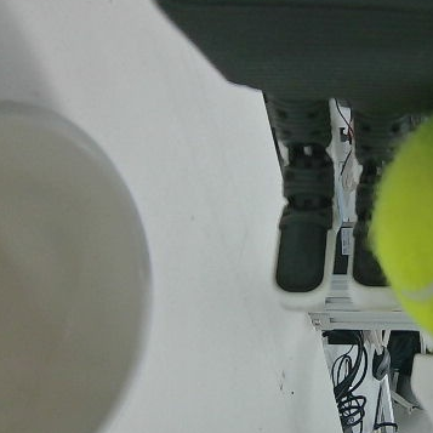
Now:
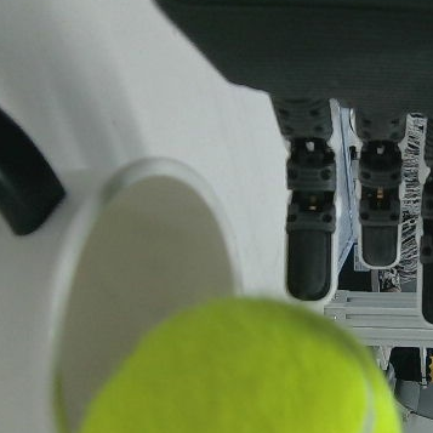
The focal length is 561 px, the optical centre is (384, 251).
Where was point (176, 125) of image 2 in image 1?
[115, 95]
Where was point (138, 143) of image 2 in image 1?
[68, 113]
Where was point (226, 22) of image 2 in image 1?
on the gripper
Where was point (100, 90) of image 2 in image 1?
[16, 54]
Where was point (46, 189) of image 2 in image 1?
out of view
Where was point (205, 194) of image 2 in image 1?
[98, 155]
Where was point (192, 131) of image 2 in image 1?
[136, 102]
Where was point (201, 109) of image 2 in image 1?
[147, 80]
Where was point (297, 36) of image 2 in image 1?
on the gripper
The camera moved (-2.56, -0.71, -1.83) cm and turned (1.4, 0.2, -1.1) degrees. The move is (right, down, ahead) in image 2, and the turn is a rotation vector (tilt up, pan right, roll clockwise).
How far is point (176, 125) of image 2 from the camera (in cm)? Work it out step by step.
In image 1: (115, 95)
Lens distortion: small
Corrected for the turn = (115, 95) rotated by (-1.4, -0.2, 1.1) degrees = (117, 104)
Parallax in x = 117 - 176 = -59 px
Pixels from centre = 117 - 384 = -267 px
Depth = (focal length * move right - pixels from centre * move ahead) / parallax = (561 * (-2.56) - (-267) * (-1.83)) / (-59) = (-1436.16 - 488.61) / (-59) = -1924.77 / (-59) = 32.6 cm
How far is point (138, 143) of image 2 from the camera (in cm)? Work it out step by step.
In image 1: (68, 113)
Lens distortion: small
Corrected for the turn = (68, 113) rotated by (-1.4, -0.2, 1.1) degrees = (70, 121)
Parallax in x = 70 - 138 = -68 px
Pixels from centre = 70 - 384 = -314 px
Depth = (focal length * move right - pixels from centre * move ahead) / parallax = (561 * (-2.56) - (-314) * (-1.83)) / (-68) = (-1436.16 - 574.62) / (-68) = -2010.78 / (-68) = 29.6 cm
